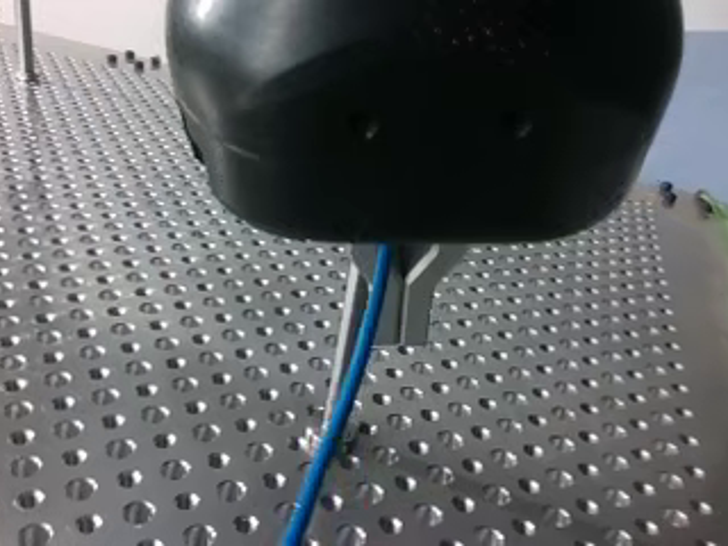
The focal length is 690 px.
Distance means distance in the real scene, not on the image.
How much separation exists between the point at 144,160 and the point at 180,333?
20.9 centimetres

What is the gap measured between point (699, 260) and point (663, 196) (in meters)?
0.13

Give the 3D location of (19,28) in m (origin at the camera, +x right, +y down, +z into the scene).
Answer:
(-0.278, -0.197, 0.560)

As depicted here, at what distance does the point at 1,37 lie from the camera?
685mm

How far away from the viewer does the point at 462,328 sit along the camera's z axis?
1.084ft

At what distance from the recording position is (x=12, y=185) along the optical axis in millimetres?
389

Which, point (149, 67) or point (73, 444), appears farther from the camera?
point (149, 67)

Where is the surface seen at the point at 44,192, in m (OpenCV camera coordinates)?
(-0.180, -0.045, 0.388)

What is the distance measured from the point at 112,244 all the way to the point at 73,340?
0.286ft

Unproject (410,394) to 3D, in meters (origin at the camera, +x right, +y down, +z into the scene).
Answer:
(0.019, 0.049, 0.279)

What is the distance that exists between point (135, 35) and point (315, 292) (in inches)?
33.95

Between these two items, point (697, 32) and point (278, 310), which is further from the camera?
point (697, 32)

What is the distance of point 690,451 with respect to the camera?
0.28 m

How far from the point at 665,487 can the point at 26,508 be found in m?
0.21

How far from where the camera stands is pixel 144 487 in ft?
0.69

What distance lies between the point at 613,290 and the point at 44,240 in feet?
1.01

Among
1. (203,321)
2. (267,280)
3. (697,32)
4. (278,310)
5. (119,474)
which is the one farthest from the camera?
(697,32)

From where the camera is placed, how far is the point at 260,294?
0.33 meters

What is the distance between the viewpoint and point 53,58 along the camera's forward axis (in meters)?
0.65

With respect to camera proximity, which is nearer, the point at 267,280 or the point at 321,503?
the point at 321,503

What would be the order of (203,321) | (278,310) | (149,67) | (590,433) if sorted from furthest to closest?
(149,67) > (278,310) > (203,321) > (590,433)

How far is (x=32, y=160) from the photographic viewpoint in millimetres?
427

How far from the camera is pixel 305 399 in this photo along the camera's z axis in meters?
0.26
